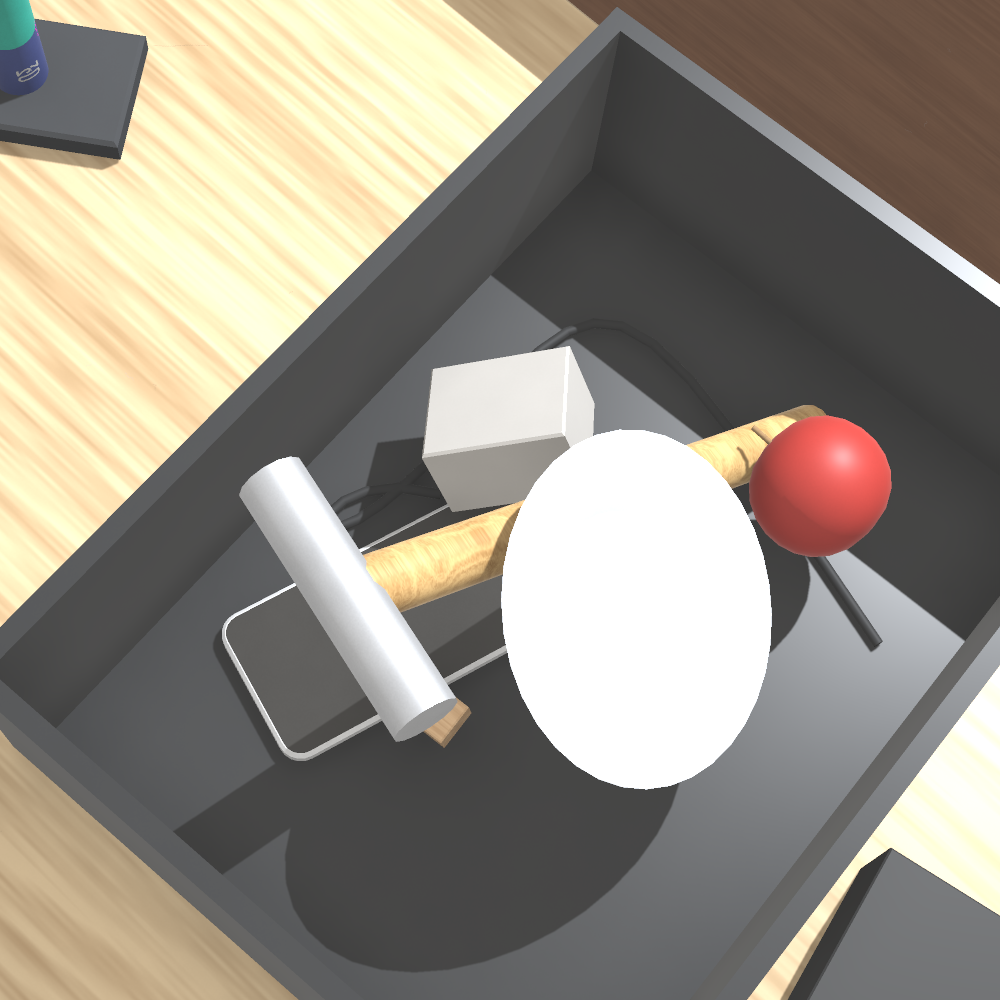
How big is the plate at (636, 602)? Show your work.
True span ≈ 14.2 cm
Edge pixels: (636, 430), (636, 787)
Apparent span = 787 − 430 = 357 px
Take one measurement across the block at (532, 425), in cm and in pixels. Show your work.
True span ≈ 8.0 cm
Edge pixels: (423, 444), (593, 415)
Apparent span = √((593 − 423)² + (444 − 415)²) = 172 px
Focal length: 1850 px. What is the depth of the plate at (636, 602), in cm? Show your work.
Depth = focal length × true span ÷ apparent span = 1850 × 14.2 ÷ 357 = 73.6 cm
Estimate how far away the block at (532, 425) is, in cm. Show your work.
Depth = focal length × true span ÷ apparent span = 1850 × 8.0 ÷ 172 = 86.0 cm
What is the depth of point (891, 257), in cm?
80.0
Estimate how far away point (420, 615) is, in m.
0.823
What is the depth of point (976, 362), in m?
0.816
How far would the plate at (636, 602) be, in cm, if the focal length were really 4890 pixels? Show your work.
Depth = focal length × true span ÷ apparent span = 4890 × 14.2 ÷ 357 = 194.5 cm
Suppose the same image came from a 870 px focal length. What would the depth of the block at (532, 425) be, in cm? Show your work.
Depth = focal length × true span ÷ apparent span = 870 × 8.0 ÷ 172 = 40.5 cm
